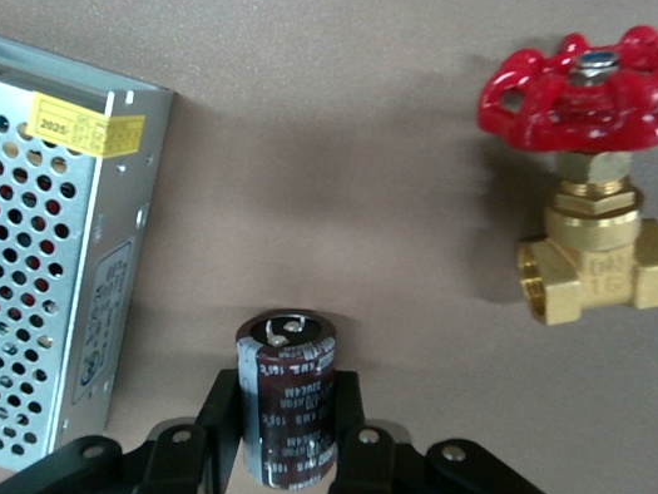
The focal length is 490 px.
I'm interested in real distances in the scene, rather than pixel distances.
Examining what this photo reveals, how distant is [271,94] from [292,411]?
0.092 meters

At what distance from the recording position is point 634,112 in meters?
0.094

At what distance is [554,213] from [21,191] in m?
0.134

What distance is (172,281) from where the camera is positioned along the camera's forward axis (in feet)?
0.530

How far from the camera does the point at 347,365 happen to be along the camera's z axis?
0.549ft

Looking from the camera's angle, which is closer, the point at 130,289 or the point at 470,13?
the point at 470,13

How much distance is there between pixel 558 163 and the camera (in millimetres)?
125

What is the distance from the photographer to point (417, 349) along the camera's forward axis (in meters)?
0.164

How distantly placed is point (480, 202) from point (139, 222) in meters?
0.105

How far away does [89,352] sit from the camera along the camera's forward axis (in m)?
0.143

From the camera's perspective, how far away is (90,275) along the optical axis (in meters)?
0.126

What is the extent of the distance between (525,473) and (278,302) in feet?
0.352

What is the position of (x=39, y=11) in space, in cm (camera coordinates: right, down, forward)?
(-8.6, -7.0, 13.9)

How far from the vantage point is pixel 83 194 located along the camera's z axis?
11.5 cm

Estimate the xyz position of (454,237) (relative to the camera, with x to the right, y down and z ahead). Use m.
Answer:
(0.039, -0.003, 0.151)

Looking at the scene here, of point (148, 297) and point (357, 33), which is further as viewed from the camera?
point (148, 297)

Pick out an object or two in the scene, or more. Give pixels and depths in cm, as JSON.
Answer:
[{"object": "perforated metal box", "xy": [13, 265], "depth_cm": 12.1}, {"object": "dark brown electrolytic capacitor", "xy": [286, 426], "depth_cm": 14.0}, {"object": "red handwheel", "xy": [599, 117], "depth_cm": 9.8}]
